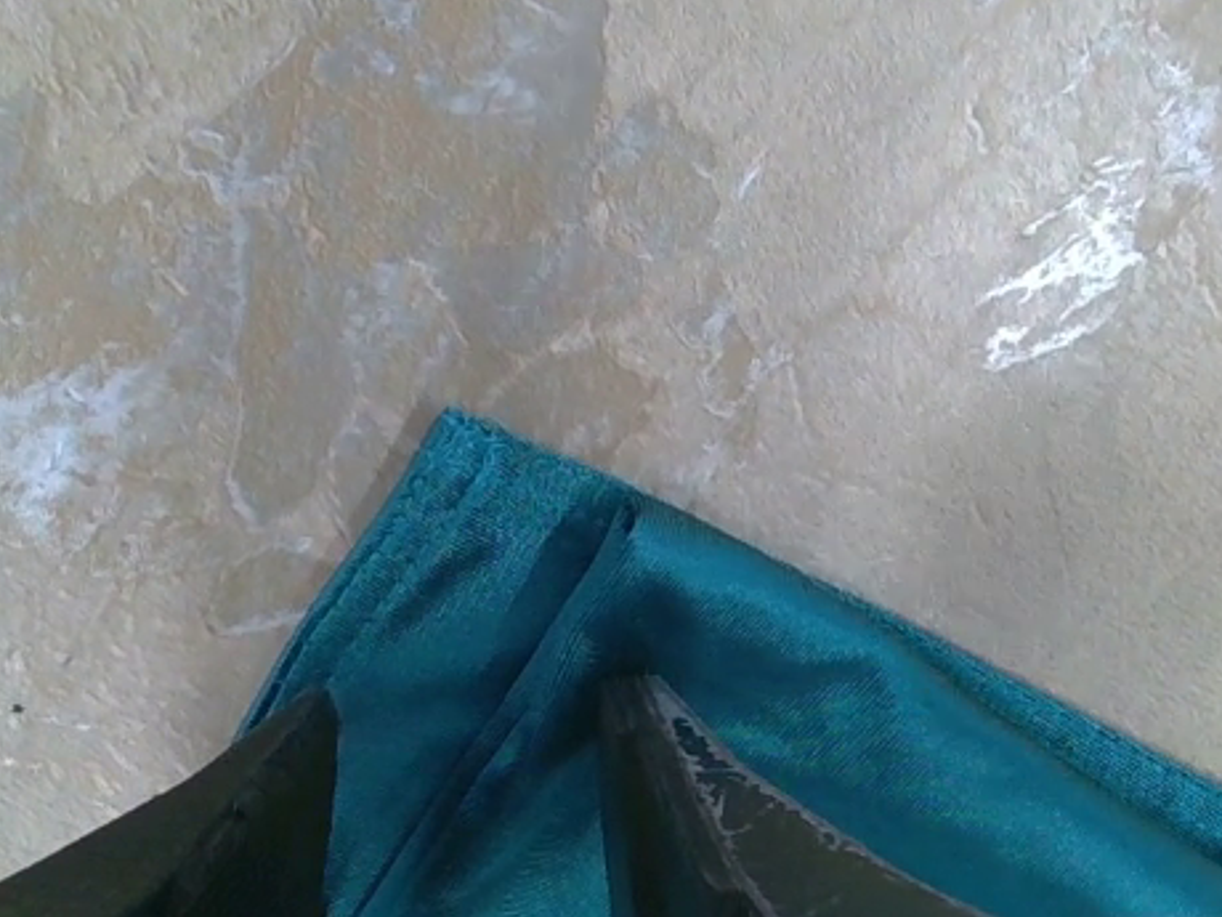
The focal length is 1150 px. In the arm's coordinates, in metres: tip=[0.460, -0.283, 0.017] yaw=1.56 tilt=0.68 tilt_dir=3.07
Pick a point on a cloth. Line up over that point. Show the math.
Cloth: pixel (529, 583)
Where the gripper would land: (483, 693)
Offset right in the picture ≈ 0.006 m
Offset up in the picture ≈ 0.014 m
Picture right, in the arm's axes = (cos(yaw), sin(yaw)) = (cos(1.56), sin(1.56)) = (0.011, 1.000)
Picture up, in the arm's axes = (-sin(yaw), cos(yaw)) = (-1.000, 0.011)
Move = offset right · picture right + offset up · picture up = 0.006 · (0.011, 1.000) + 0.014 · (-1.000, 0.011) = (-0.014, 0.006) m
Goal = tip + move = (0.460, -0.283) + (-0.014, 0.006) = (0.446, -0.277) m
Distance to move = √((-0.014)² + 0.006²) = 0.015 m
Lined up already (within 0.02 m)? 0.015 < 0.02, so yes
